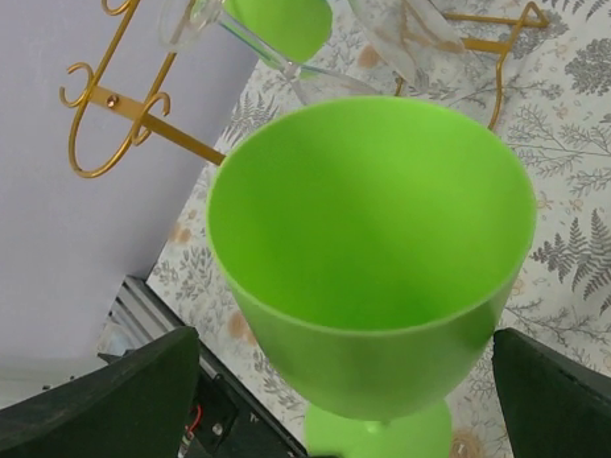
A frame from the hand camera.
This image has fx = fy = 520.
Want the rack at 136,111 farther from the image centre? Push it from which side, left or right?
right

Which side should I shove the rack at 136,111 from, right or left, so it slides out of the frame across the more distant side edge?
left

